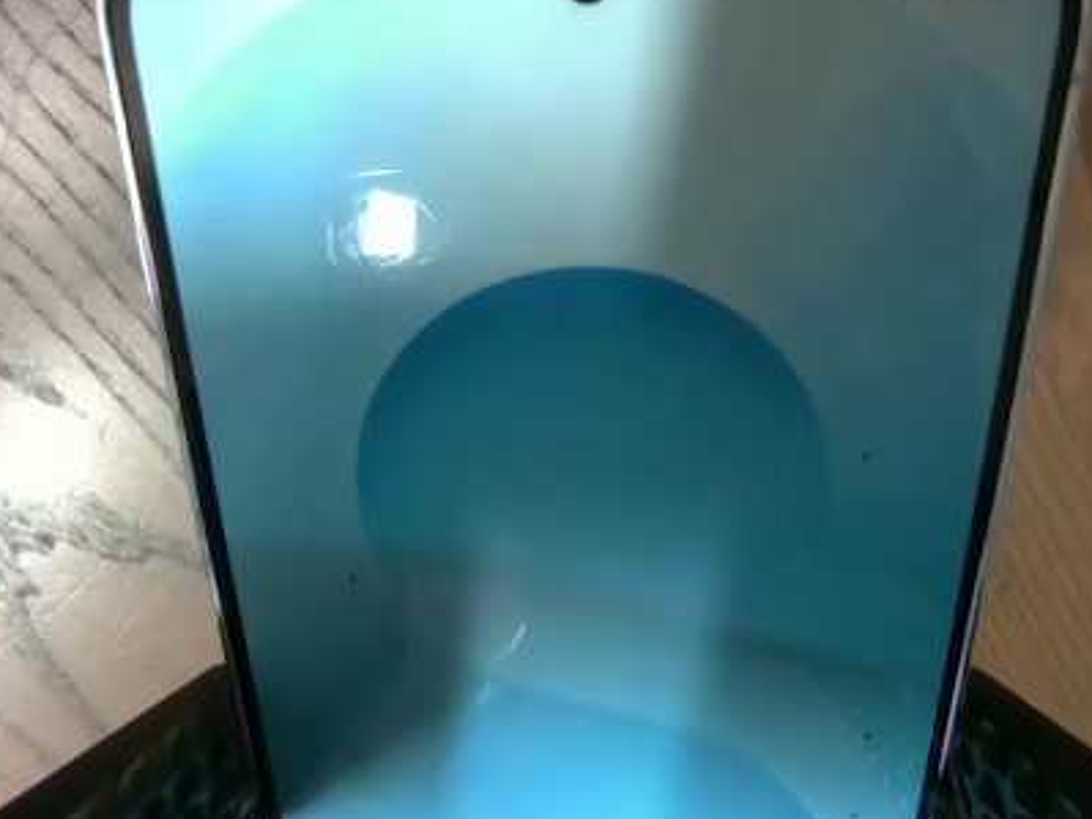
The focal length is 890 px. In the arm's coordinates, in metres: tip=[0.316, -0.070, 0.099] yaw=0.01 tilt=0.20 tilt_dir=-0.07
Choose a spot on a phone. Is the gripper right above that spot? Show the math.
Phone: pixel (598, 179)
Spot straight below the gripper: (576, 724)
Offset right in the image ~ 0.001 m
Offset up in the image ~ 0.058 m
Image right, in the arm's axes = (cos(yaw), sin(yaw)) = (cos(0.01), sin(0.01)) = (1.000, 0.010)
Image up, in the arm's axes = (-sin(yaw), cos(yaw)) = (-0.010, 1.000)
Move = offset right * image right + offset up * image up = 0.001 * (1.000, 0.010) + 0.058 * (-0.010, 1.000) = (0.000, 0.058) m
Target = tip + move = (0.316, -0.070) + (0.000, 0.058) = (0.316, -0.012) m
Distance to move = sqrt(0.000**2 + 0.058**2) = 0.058 m
Lined up (within 0.02 m)? 0.058 >= 0.02, so no
